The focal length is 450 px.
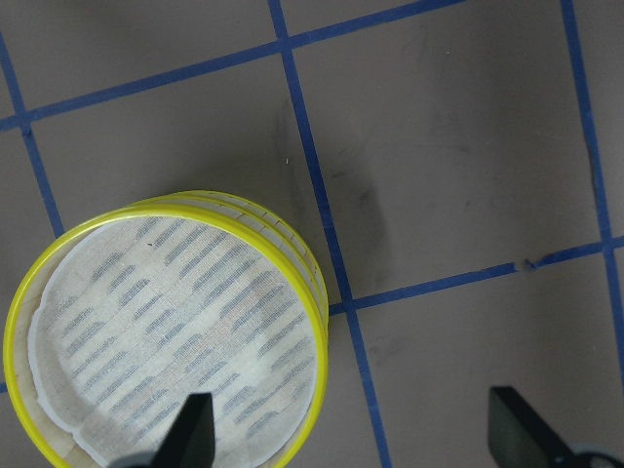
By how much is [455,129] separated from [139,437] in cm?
36.0

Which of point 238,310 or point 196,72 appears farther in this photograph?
point 196,72

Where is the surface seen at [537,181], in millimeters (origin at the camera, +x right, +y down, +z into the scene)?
(193, -43, 396)

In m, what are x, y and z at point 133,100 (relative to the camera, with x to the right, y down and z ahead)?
(-0.162, -0.114, 0.395)

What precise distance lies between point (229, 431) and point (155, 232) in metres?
0.161

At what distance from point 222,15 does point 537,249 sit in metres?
0.343

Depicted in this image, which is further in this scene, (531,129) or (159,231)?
(531,129)

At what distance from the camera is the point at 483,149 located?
0.393 m

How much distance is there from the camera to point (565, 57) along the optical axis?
0.380 meters

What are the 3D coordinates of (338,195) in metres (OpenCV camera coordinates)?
(0.019, -0.032, 0.402)

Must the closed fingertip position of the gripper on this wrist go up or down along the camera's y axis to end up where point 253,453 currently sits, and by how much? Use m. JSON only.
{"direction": "down", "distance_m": 0.108}

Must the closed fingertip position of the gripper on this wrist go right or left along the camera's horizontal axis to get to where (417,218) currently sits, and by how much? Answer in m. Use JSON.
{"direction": "right", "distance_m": 0.079}

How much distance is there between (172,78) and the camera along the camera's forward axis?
1.282 feet

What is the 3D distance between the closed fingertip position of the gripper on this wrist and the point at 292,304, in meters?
0.171

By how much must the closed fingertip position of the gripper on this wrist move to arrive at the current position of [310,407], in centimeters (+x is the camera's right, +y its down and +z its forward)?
(-1.6, 5.9, 14.4)

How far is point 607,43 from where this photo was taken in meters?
0.378

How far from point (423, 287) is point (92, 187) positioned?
0.314 meters

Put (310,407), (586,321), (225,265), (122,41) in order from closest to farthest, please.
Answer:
(310,407)
(225,265)
(122,41)
(586,321)

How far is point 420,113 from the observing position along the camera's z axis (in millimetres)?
390

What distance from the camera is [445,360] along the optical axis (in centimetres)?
42.2

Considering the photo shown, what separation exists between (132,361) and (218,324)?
0.073 meters

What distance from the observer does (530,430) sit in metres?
0.117

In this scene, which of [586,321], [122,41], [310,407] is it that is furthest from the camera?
[586,321]

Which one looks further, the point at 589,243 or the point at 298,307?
the point at 589,243

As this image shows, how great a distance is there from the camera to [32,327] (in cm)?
32.5

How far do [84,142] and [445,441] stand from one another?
43.6 cm

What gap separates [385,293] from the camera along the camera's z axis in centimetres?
41.4
